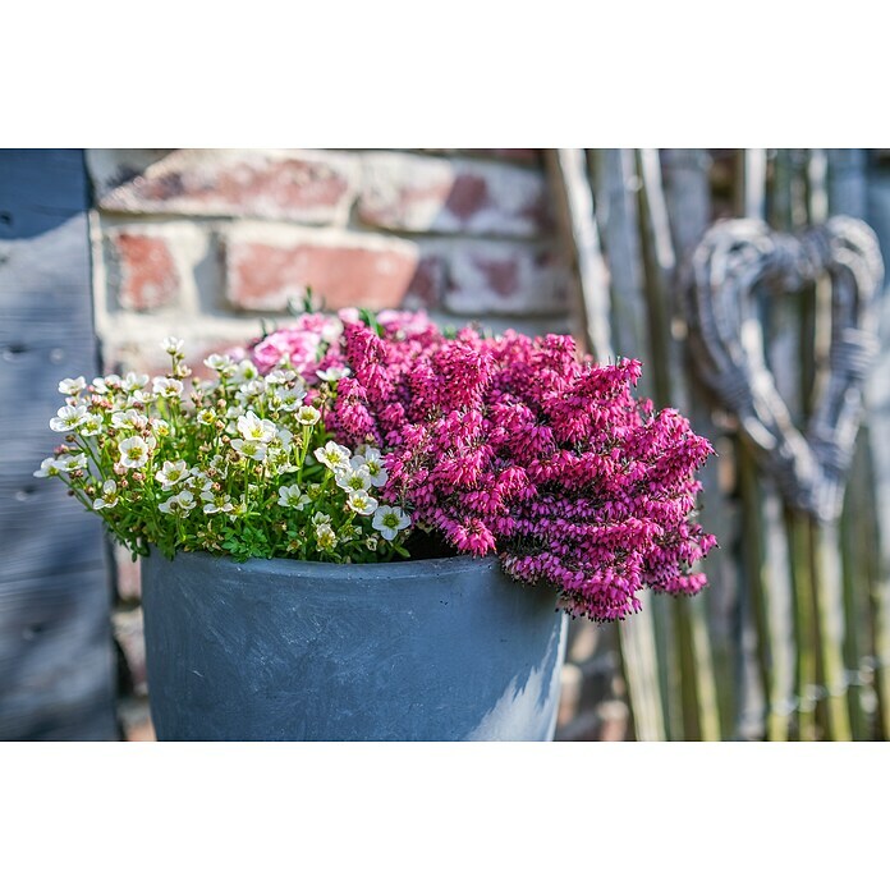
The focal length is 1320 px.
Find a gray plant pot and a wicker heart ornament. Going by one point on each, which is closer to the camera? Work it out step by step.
Gray plant pot: pixel (349, 648), depth: about 80.3 cm
Wicker heart ornament: pixel (744, 354), depth: about 119.4 cm
Depths: 80.3 < 119.4
Closer: gray plant pot
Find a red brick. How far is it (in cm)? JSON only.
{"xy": [239, 187], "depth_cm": 107.8}
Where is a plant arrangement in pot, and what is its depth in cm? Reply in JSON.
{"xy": [379, 526], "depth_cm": 80.9}
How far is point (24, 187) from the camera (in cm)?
98.0
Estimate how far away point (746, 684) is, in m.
1.33
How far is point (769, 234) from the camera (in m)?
1.22
